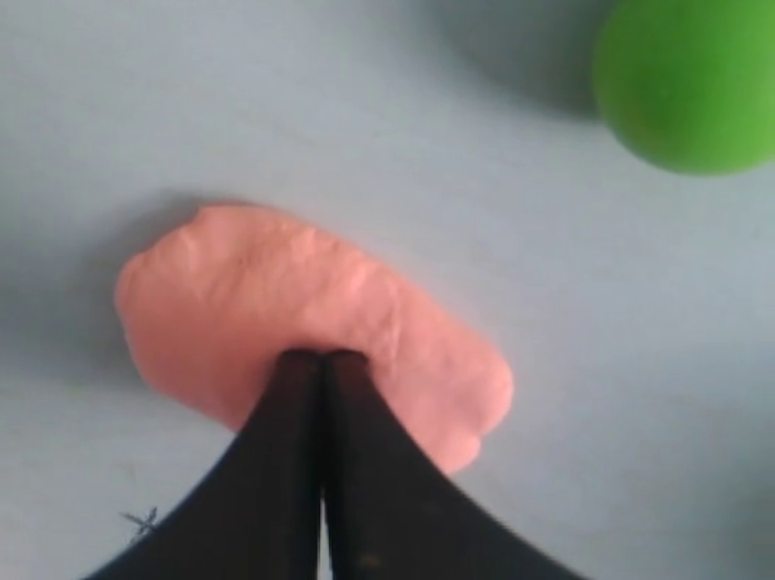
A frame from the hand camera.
Checking alignment with the clay @ (246,286): does the arm go left or right?

left

If I'm looking through this camera, how far away is the clay @ (246,286)? In cm, please. No need to be exact. Digits only.

12

